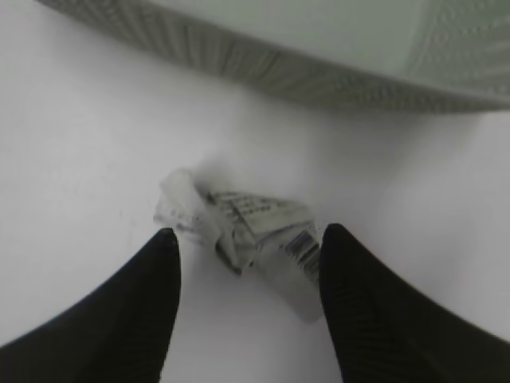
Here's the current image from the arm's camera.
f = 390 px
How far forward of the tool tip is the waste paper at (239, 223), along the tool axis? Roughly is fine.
0.03 metres

